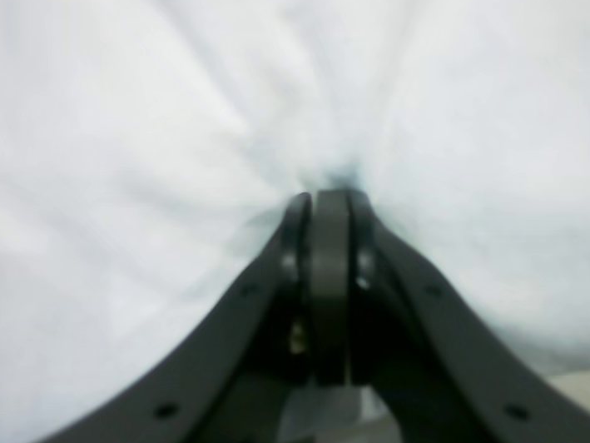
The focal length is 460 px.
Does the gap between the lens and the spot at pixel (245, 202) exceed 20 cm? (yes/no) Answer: No
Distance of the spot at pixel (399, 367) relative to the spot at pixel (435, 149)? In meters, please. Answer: 0.063 m
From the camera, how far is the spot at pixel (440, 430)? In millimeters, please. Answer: 64 mm
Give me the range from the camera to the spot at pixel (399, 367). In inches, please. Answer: 3.1 in
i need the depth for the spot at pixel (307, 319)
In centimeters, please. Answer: 9.3 cm
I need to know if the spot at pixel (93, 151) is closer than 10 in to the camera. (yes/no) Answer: Yes
